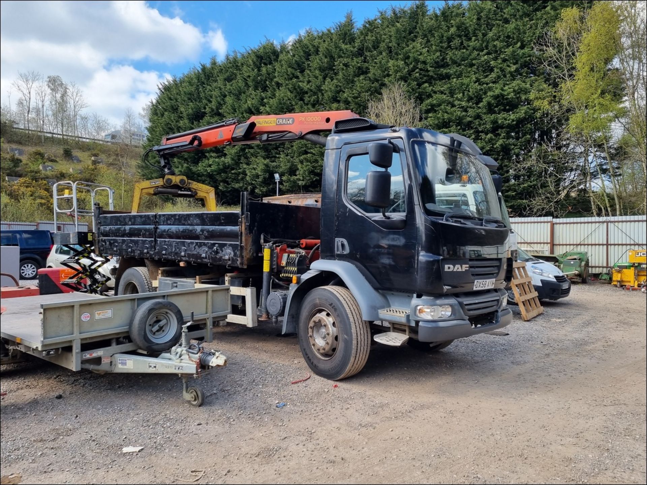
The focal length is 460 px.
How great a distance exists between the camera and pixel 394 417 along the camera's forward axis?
13.9 ft

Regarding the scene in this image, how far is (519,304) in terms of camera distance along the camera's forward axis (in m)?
9.24

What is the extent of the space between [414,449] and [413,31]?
78.1ft

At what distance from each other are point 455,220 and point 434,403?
6.11ft

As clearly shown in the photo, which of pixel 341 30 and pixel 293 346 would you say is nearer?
pixel 293 346

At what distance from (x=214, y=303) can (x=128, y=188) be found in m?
21.4

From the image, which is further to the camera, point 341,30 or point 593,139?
point 341,30

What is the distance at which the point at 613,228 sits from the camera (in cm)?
1577

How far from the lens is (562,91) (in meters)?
18.9

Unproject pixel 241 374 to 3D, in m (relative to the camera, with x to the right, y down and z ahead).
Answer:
(-0.97, 1.55, 5.43)

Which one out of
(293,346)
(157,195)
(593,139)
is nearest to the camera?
(293,346)

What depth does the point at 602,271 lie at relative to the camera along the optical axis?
1608cm

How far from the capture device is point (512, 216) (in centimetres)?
2053

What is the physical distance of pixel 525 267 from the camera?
10.2 metres

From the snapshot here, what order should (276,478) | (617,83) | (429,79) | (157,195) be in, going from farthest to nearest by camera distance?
(429,79), (617,83), (157,195), (276,478)

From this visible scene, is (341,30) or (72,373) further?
(341,30)

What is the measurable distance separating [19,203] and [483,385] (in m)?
6.85

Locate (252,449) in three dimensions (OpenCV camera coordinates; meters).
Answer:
(-0.55, 1.60, 3.56)

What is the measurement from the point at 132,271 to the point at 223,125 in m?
3.09

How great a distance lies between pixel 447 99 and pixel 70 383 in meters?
19.7

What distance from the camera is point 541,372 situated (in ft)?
19.0

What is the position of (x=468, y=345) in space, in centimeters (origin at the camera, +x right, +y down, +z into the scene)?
(221, 158, 705)

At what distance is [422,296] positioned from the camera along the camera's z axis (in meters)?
4.73
